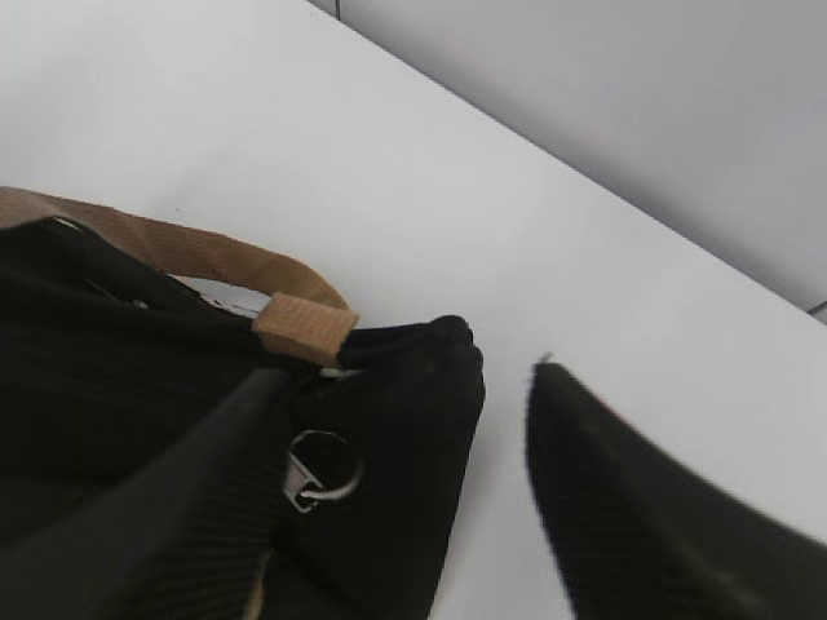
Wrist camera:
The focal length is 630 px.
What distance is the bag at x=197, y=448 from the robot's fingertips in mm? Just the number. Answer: 44
